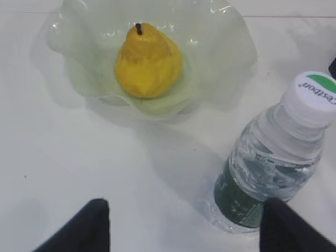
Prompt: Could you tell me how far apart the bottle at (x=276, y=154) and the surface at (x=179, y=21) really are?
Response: 27.2cm.

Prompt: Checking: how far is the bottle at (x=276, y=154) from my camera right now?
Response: 24.0cm.

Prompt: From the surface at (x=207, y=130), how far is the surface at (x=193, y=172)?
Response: 5.4cm.

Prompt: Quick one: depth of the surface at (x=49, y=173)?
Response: 35.1cm.

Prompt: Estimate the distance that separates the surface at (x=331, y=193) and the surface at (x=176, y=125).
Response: 17.6cm.

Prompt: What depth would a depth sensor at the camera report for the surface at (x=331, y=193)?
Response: 37.7cm.

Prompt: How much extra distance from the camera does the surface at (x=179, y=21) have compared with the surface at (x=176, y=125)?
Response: 6.1cm.

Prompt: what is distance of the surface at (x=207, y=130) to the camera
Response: 40.1cm.

